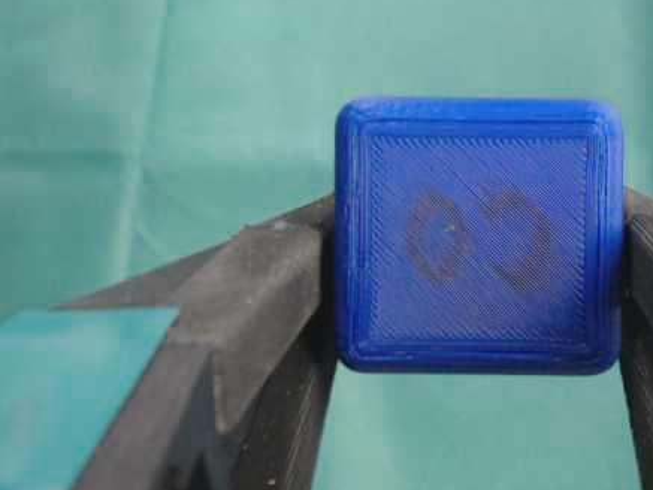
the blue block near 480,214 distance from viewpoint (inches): 5.5
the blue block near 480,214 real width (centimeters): 4.2
